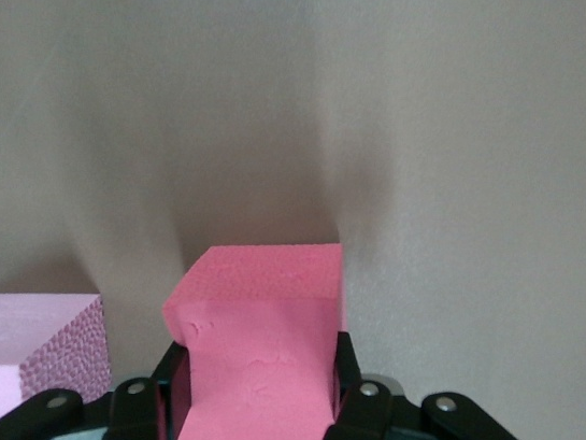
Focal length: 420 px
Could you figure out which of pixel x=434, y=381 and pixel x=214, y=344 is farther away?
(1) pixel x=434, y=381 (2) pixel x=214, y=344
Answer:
(1)
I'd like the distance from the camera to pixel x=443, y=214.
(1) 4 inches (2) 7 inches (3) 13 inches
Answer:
(2)
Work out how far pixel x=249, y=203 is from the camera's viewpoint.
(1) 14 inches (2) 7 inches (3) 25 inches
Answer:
(2)
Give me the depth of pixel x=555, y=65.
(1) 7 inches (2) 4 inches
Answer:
(1)
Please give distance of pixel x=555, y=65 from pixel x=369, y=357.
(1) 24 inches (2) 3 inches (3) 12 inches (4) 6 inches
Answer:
(4)
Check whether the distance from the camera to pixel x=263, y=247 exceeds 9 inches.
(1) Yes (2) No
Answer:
(2)
